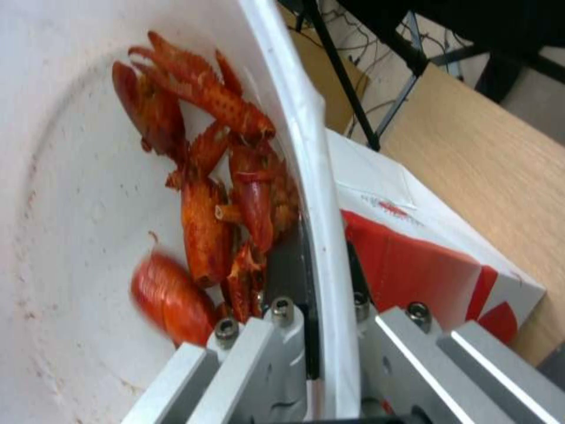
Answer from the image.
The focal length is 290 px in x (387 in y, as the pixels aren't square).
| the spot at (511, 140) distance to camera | 0.32 m |
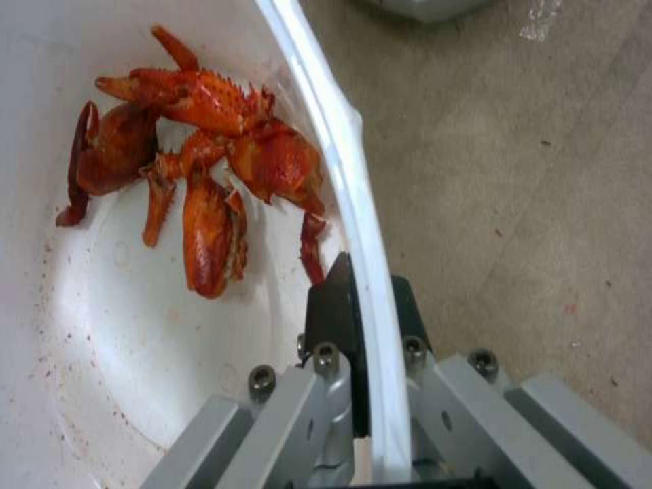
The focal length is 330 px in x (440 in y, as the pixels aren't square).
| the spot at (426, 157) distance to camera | 0.71 m |
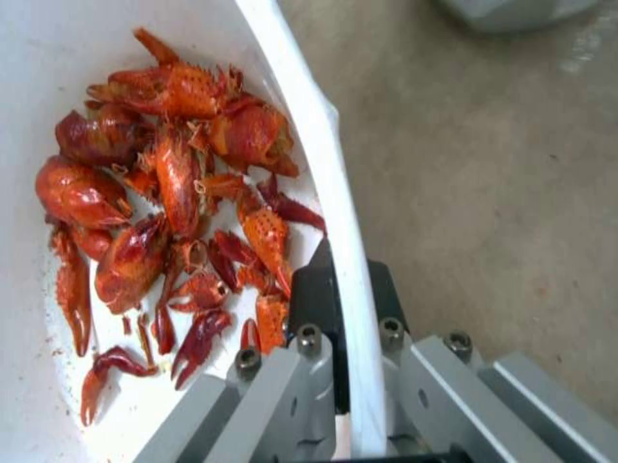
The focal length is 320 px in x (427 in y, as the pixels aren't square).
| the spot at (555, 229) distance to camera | 0.76 m |
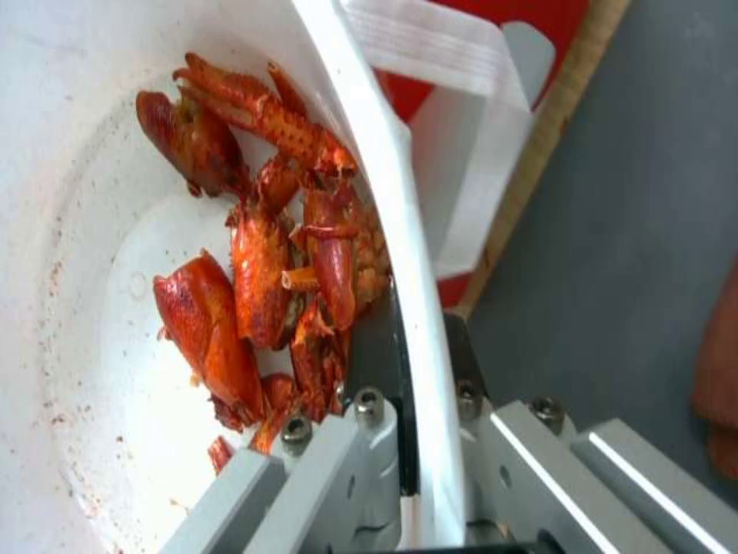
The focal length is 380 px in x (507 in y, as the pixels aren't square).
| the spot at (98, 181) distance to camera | 0.19 m |
